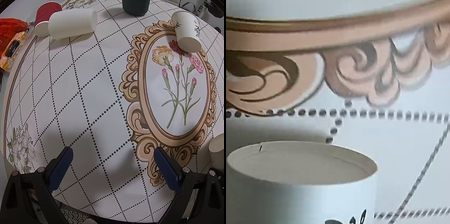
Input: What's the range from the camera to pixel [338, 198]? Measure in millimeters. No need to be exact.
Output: 69mm
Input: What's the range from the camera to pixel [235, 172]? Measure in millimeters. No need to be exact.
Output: 72mm
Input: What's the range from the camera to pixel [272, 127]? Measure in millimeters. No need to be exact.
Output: 117mm
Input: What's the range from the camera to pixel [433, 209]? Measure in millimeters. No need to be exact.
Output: 149mm
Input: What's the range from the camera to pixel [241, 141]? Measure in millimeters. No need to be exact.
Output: 115mm
